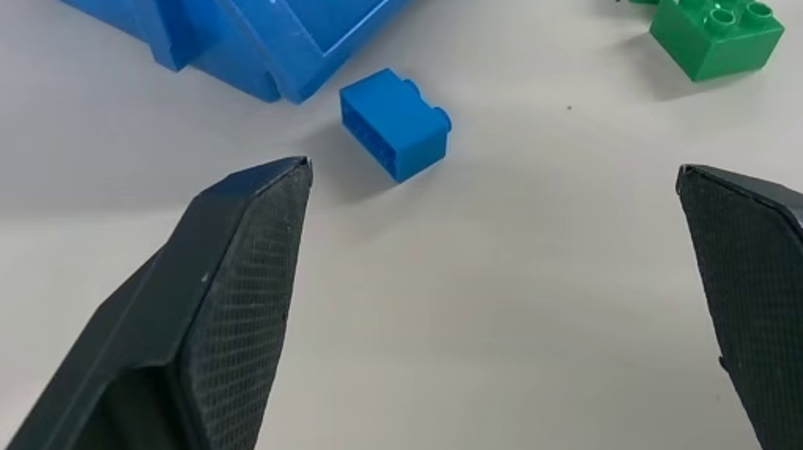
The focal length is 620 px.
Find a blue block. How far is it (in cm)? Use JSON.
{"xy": [395, 123], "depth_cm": 18.4}
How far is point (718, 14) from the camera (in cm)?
22.1
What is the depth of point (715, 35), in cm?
21.6
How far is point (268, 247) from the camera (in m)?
0.08
